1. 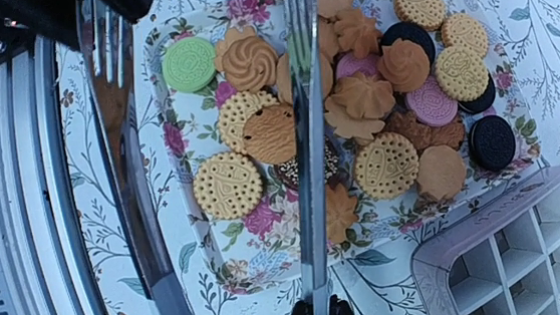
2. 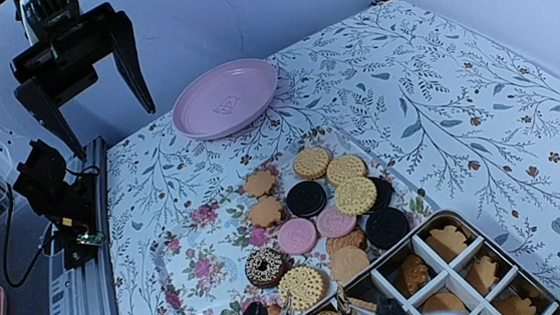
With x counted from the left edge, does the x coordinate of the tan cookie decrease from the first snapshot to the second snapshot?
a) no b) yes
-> a
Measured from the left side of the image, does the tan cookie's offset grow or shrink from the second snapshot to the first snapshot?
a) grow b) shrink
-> b
